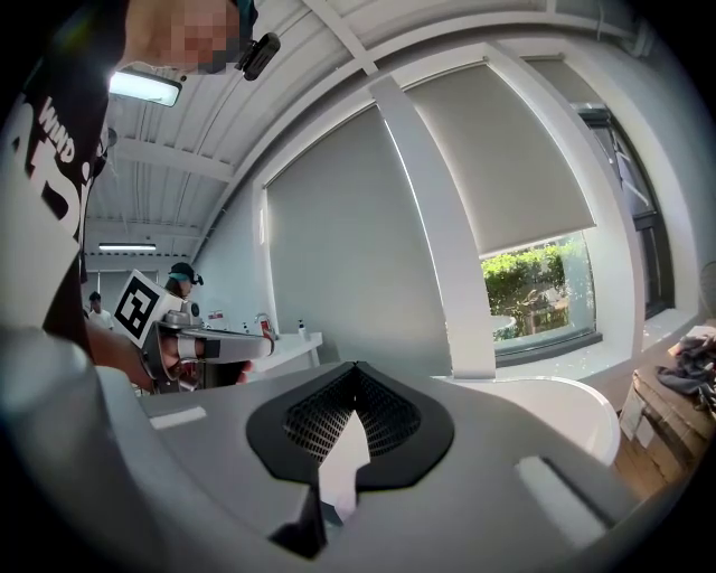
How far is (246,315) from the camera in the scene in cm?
169.8

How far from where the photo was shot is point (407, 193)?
37.04 inches

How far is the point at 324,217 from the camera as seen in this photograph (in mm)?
1267

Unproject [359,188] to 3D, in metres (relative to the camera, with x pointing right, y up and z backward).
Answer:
(0.002, 0.653, -1.104)

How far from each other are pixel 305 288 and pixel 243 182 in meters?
1.789

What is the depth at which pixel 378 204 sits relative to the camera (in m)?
1.038

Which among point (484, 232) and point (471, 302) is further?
point (484, 232)

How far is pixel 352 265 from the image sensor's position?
1.146 meters

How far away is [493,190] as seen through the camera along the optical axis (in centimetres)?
68.9

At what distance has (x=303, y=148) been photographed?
1375 mm

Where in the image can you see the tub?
[559, 409]

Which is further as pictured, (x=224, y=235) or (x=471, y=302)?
(x=224, y=235)

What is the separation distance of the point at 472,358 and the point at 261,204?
7.613ft

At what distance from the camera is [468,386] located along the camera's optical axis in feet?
1.983

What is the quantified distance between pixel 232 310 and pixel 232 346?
2.420 metres

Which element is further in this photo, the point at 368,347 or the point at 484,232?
the point at 368,347

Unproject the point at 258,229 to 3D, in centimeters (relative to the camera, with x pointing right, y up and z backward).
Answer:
(-109.0, 55.8, -164.1)

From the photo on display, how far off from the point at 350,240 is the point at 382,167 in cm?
54.8
